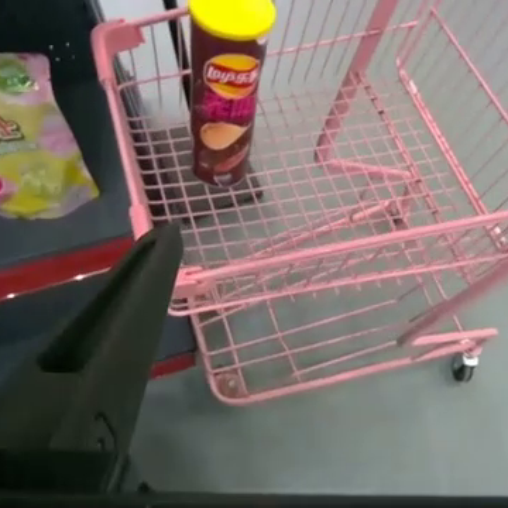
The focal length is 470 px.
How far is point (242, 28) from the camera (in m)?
0.36
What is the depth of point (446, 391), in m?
1.05
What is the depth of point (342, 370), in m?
1.04
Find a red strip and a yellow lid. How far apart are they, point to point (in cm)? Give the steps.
Red strip: pixel (174, 364), depth: about 95.0 cm
Yellow lid: pixel (227, 26), depth: about 35.9 cm
Gap across the image: about 46.0 cm
Depth gap = 95.0 - 35.9 = 59.1 cm
Straight-line distance = sqrt(gap across the image^2 + depth gap^2) = sqrt(46.0^2 + 59.1^2) = 74.9 cm
